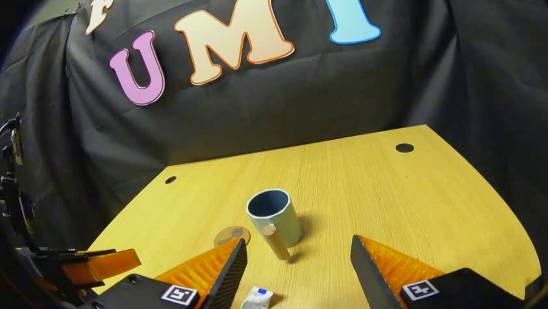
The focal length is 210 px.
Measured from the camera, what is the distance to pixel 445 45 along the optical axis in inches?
17.33

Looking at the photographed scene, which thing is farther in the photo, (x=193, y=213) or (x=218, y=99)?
(x=218, y=99)

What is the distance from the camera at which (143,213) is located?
1.872ft

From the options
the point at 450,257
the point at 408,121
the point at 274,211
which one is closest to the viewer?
the point at 450,257

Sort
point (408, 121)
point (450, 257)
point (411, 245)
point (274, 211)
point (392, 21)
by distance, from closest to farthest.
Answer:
point (450, 257)
point (411, 245)
point (274, 211)
point (392, 21)
point (408, 121)

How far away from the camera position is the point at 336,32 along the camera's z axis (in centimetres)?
51.0

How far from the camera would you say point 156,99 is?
2.189 feet

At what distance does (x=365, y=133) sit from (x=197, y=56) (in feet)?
2.13

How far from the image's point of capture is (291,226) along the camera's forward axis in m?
0.33

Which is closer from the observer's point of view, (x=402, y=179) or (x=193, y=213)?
(x=402, y=179)

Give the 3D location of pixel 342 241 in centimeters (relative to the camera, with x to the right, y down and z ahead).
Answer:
(11.2, 16.7, 31.2)

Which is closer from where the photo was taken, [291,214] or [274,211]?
[291,214]

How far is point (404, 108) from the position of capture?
605 millimetres

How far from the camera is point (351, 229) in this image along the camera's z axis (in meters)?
0.33

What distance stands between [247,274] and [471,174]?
0.51 metres

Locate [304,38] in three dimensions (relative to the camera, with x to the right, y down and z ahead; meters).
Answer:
(0.084, -0.398, 0.538)

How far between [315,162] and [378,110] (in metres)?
0.30

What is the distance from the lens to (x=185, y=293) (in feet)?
0.22

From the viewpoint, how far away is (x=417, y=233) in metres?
0.26

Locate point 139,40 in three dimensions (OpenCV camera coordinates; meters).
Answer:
(-0.503, -0.455, 0.522)

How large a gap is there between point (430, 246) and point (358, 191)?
213 millimetres

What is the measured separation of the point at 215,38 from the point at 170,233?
65.7 centimetres

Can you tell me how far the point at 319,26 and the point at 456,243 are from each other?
0.70 meters
